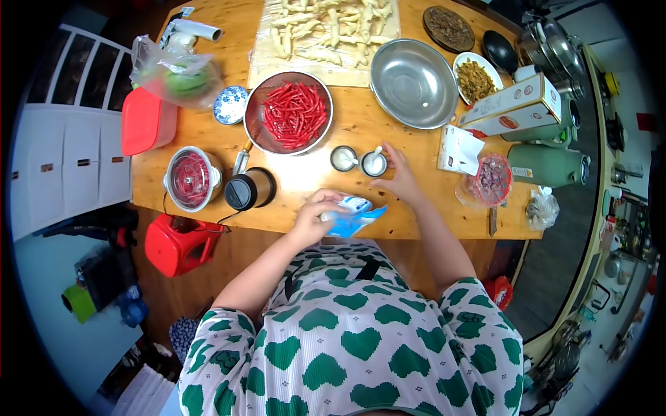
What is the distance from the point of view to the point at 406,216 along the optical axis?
592 mm

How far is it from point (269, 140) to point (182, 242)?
0.908 meters

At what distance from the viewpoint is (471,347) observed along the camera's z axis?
6.84 inches

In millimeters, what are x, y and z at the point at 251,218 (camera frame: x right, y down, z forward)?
(-257, 59, 588)

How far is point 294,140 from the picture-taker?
53.7 centimetres

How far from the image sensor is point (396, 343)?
202mm

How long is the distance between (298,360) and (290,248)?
0.257 meters

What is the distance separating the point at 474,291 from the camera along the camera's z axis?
29.9cm

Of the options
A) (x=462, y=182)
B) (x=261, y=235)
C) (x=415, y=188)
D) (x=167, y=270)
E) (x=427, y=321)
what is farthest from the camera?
(x=261, y=235)

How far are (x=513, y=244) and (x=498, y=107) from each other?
5.970 feet

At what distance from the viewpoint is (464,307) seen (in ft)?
0.873

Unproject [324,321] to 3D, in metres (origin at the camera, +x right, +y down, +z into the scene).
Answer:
(-0.018, 0.155, 0.237)

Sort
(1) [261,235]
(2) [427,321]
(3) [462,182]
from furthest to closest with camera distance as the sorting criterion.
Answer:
1. (1) [261,235]
2. (3) [462,182]
3. (2) [427,321]

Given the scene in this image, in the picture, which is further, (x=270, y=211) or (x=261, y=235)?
(x=261, y=235)

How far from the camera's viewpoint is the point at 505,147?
1.862ft

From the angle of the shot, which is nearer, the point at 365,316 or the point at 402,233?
the point at 365,316

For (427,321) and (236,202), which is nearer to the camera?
(427,321)

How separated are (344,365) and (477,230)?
0.649 meters

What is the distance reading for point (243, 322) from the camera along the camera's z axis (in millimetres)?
299

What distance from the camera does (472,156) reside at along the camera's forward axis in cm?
49.3

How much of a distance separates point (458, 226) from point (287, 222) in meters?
0.531

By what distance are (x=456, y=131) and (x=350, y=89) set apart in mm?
318

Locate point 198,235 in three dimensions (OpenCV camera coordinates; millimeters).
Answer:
(-841, 222, 1070)
